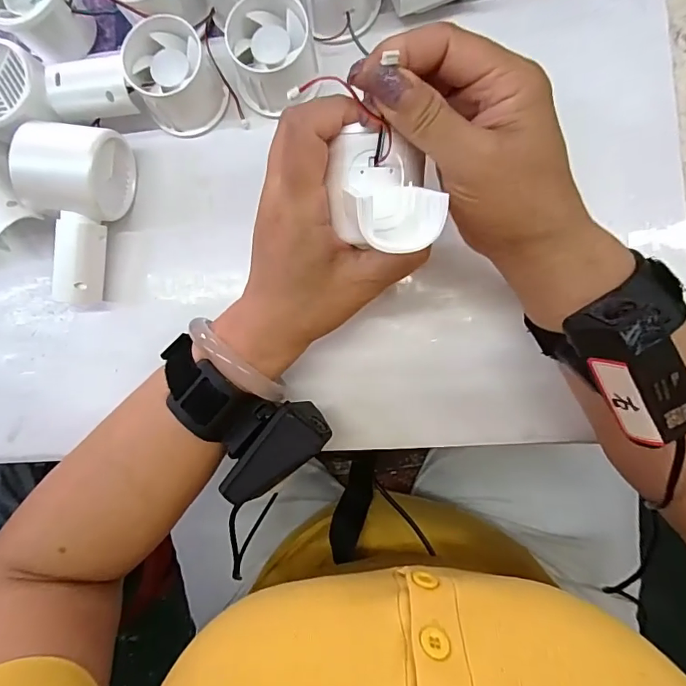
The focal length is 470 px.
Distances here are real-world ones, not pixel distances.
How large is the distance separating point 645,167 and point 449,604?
0.929 ft

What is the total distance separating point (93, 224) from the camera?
0.957 ft

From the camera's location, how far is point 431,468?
20.91 inches

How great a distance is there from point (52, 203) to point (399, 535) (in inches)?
13.85

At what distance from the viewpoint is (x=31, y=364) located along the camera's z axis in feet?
1.047

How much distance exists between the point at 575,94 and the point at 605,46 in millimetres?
33

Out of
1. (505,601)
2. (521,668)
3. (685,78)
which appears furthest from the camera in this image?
(685,78)

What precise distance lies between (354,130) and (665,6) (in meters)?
0.244

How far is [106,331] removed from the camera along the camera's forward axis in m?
0.318

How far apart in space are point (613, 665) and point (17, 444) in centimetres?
36.7

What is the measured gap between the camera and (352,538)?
36.8 cm

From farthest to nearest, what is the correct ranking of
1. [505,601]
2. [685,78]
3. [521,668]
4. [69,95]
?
[685,78] → [69,95] → [505,601] → [521,668]

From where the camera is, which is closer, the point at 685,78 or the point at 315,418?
the point at 315,418

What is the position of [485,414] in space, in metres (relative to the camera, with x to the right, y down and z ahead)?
(0.090, 0.045, 0.314)

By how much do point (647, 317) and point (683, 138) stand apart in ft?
0.633

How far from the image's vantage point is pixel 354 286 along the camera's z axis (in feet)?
0.771

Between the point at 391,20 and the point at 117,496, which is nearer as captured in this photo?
the point at 117,496

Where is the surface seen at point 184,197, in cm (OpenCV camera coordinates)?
(-11.2, -10.3, 31.3)

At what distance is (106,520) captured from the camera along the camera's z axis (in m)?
0.257

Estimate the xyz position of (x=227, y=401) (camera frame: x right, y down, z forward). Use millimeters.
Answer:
(-64, 31, 254)

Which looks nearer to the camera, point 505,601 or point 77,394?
point 505,601

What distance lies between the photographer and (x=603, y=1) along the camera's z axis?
301mm

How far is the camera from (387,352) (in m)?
0.315
